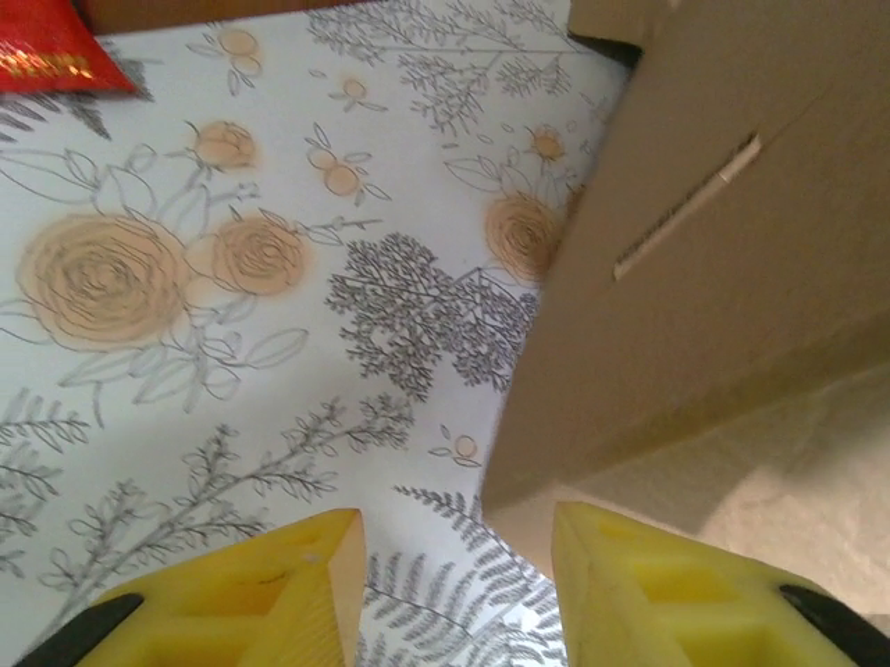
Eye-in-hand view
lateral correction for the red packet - left 11.2 centimeters
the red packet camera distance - 14.8 centimeters
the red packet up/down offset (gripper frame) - up 7.7 centimeters
